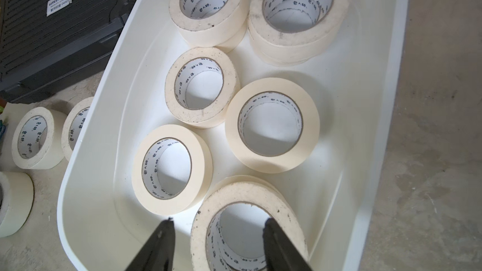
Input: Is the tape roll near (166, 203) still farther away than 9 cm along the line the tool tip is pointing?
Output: Yes.
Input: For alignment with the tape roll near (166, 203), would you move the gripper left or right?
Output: Left.
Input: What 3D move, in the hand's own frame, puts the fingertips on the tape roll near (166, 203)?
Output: 6.9 cm to the left / 11.7 cm down / 11.9 cm forward.
